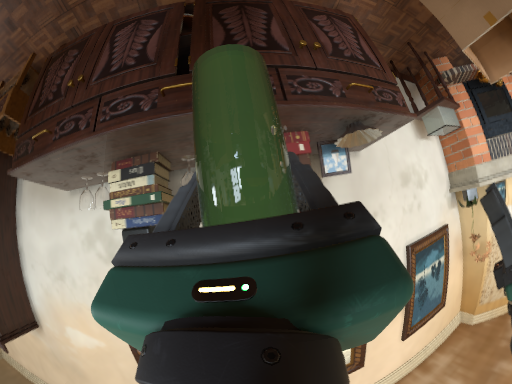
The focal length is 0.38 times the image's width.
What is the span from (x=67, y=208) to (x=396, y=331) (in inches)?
89.53

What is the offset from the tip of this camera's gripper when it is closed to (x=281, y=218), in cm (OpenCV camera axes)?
(1.9, 3.1, -11.0)

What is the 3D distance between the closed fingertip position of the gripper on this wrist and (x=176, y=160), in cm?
62.6

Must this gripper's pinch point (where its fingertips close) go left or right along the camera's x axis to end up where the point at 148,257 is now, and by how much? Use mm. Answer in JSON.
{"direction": "left", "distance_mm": 33}

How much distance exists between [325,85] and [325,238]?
23.40 inches

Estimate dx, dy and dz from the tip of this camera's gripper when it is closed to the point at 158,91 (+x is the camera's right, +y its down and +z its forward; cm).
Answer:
(-25.9, -25.6, 25.5)

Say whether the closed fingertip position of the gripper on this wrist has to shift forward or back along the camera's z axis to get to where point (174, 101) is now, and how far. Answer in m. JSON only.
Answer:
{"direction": "forward", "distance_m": 0.256}

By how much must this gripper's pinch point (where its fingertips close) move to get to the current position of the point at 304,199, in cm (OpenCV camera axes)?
(3.6, 2.5, -7.9)

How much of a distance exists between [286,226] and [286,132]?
610mm

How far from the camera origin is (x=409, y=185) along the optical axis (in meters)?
1.03

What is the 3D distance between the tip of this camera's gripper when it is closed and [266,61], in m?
0.48

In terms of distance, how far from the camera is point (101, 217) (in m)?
0.77

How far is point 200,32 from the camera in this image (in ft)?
1.60

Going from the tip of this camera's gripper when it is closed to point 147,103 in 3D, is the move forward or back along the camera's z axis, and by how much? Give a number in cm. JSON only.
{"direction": "forward", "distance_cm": 24.3}

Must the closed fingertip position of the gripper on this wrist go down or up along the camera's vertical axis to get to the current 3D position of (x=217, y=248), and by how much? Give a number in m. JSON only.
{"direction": "down", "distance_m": 0.040}

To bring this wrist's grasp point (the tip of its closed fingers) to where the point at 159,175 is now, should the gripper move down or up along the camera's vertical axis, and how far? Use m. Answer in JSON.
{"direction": "up", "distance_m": 0.036}

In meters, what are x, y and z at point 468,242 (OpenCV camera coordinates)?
(2.031, 0.483, 1.001)

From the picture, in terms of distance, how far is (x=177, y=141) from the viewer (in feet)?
1.83

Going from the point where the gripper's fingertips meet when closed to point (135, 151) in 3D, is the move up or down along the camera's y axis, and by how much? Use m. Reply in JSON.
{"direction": "up", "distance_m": 0.114}

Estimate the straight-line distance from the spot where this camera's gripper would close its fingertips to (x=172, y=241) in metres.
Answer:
0.12
